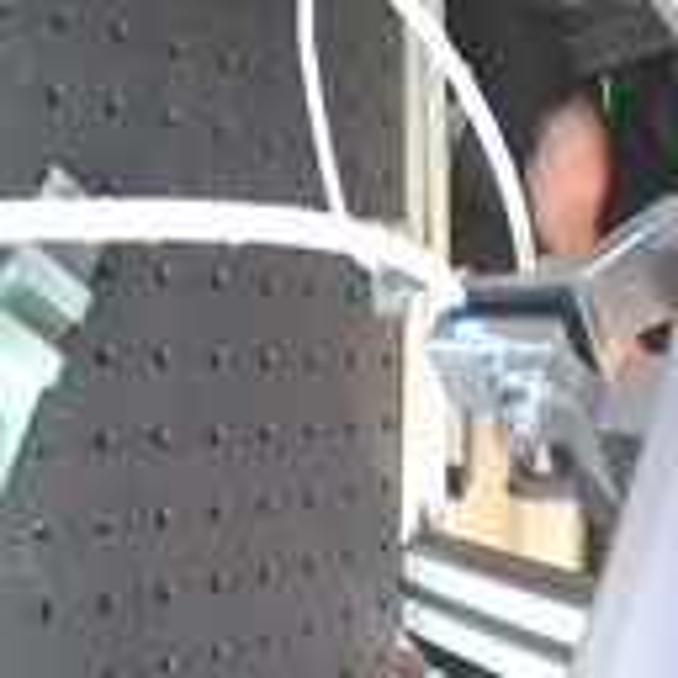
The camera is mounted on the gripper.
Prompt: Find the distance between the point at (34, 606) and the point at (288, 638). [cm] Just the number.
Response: 12.1

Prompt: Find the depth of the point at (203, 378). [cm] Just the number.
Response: 22.9

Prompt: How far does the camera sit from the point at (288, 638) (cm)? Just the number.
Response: 25.4

